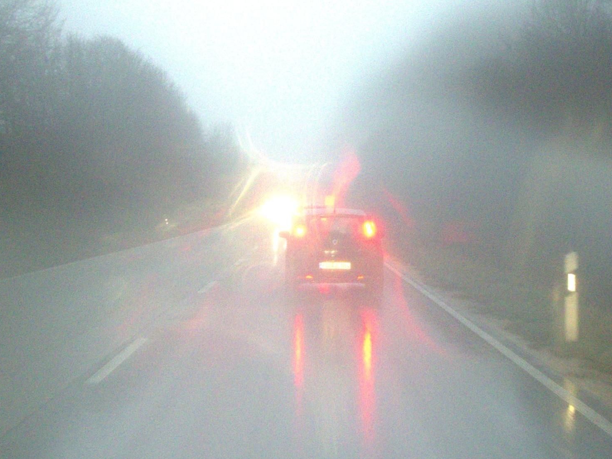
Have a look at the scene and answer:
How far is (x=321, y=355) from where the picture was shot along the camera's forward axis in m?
22.9

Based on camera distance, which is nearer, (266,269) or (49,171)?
(266,269)

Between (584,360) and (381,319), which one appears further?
(381,319)

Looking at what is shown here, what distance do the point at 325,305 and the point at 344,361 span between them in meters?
0.96

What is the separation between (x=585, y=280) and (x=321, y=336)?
8.05 meters

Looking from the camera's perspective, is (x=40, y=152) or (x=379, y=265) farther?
(x=40, y=152)

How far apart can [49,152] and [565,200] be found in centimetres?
3892

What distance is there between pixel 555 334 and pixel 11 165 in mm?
36270

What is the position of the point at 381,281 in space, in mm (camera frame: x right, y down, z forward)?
(1215, 831, 22946)

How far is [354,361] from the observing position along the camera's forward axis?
2281cm

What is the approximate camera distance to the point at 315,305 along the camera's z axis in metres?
22.9

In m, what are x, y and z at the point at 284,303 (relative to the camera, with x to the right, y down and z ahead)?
(-0.35, 1.17, 22.85)

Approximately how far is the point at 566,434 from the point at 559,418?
0.19 meters

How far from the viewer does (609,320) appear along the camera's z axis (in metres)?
15.4

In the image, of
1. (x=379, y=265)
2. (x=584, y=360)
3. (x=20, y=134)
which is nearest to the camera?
(x=584, y=360)

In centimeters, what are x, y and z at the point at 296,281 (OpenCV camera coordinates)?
(-16, 84, 2311)

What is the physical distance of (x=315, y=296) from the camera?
74.9 ft

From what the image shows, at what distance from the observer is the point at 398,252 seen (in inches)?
895

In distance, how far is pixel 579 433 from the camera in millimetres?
15426

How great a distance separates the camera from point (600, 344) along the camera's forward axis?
1517 centimetres

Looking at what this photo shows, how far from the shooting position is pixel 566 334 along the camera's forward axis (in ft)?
50.6

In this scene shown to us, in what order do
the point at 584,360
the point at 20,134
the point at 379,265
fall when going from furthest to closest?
1. the point at 20,134
2. the point at 379,265
3. the point at 584,360

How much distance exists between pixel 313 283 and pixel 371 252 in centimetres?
106
